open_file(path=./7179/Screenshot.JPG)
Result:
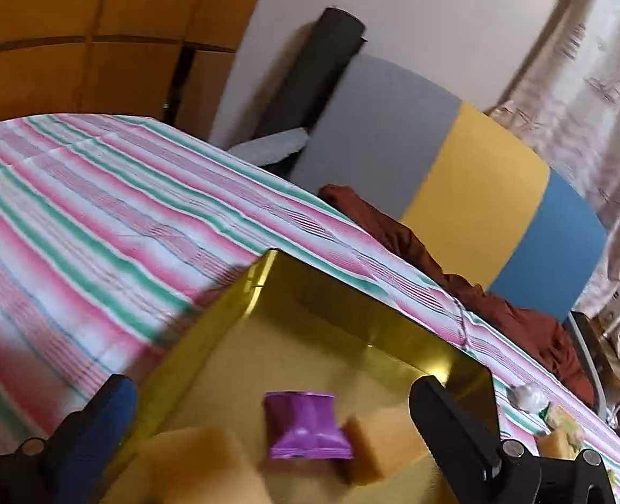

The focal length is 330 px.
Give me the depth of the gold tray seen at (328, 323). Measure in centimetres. 33.6
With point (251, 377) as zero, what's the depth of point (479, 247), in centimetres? 70.5
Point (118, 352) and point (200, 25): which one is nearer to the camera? point (118, 352)
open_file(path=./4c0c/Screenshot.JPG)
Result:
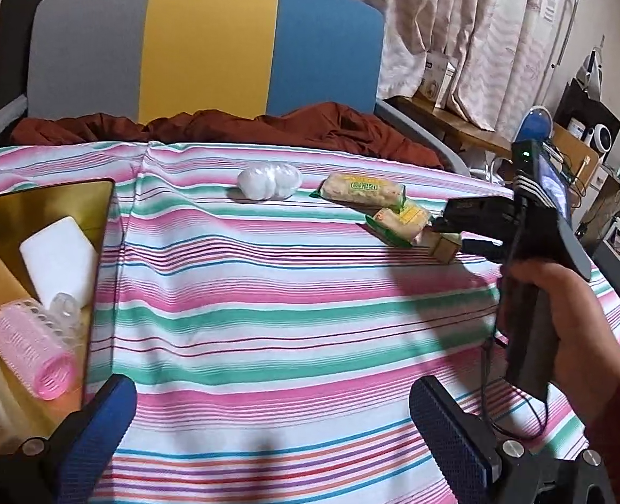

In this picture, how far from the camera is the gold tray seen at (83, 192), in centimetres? 22.6
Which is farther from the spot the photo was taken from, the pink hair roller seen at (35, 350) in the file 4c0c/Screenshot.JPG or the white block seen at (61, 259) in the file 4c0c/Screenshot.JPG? white block
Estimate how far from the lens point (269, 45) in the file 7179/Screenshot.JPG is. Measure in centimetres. 116.8
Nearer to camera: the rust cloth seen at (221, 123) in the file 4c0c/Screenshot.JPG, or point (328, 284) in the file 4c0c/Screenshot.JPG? point (328, 284) in the file 4c0c/Screenshot.JPG
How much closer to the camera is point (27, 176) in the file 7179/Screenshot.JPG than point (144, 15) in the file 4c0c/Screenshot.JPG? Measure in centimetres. 34.4
